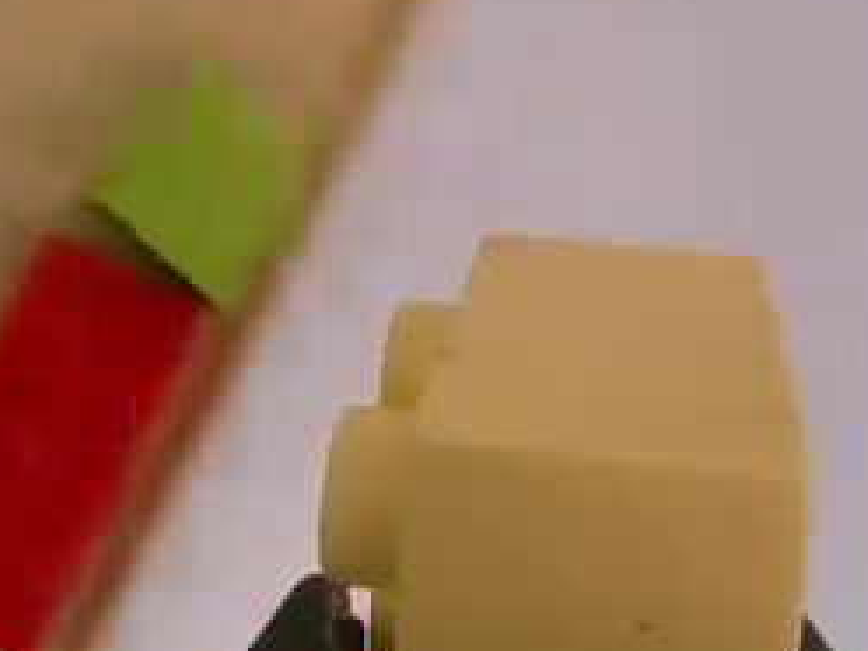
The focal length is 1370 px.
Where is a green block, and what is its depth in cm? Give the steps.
Pixel: (204, 176)
Opposite edges: (134, 113), (289, 243)
Size in pixels = sqrt((289 - 134)^2 + (243 - 113)^2) = 202 px
True size: about 3.3 cm
Depth = focal length * true size / size in pixels = 1370 * 3.3 / 202 = 22.4 cm
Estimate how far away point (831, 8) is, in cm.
30.5
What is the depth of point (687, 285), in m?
0.084
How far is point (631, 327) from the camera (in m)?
0.076
